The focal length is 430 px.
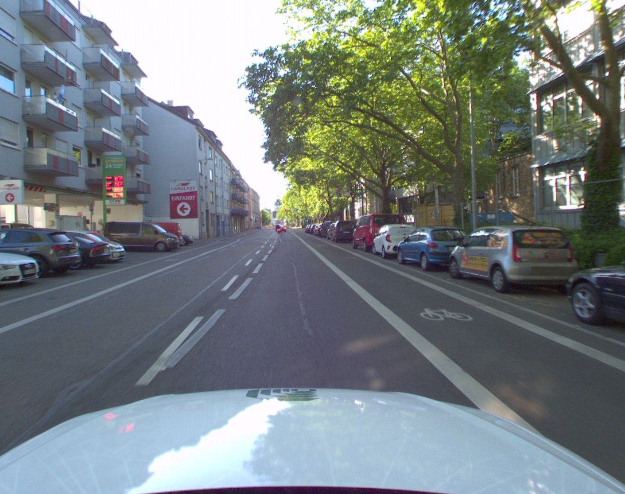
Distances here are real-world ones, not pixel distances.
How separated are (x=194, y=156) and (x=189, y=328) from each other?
41996 millimetres

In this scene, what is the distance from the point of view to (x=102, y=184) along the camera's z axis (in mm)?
27620

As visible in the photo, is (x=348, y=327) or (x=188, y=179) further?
(x=188, y=179)

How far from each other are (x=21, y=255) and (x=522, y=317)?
12.8m

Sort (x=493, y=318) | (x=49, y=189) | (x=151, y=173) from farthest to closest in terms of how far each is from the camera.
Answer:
(x=151, y=173) → (x=49, y=189) → (x=493, y=318)

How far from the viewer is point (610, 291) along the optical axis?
6.45 meters

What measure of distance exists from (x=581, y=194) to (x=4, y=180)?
2418cm

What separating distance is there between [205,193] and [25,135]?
29.9 meters

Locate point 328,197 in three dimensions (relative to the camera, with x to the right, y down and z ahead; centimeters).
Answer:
(237, -877, 7636)

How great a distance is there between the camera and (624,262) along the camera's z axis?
605 cm

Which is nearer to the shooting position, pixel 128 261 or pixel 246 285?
pixel 246 285

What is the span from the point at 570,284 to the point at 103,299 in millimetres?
8753

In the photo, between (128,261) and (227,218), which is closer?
(128,261)

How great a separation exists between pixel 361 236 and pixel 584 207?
1143cm

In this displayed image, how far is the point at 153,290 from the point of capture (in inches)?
393

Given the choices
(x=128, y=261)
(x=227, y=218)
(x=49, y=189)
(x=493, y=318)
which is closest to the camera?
(x=493, y=318)

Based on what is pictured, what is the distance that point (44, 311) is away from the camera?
7755 millimetres

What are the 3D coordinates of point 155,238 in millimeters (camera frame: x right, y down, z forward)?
(-10125, -564, 26647)

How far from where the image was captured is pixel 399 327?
6.23 m

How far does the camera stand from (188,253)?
22.1m

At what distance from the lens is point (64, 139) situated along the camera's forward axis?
2662cm

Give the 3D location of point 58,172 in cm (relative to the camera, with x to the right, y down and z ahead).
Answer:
(-1540, -445, 2450)

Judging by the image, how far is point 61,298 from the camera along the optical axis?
367 inches
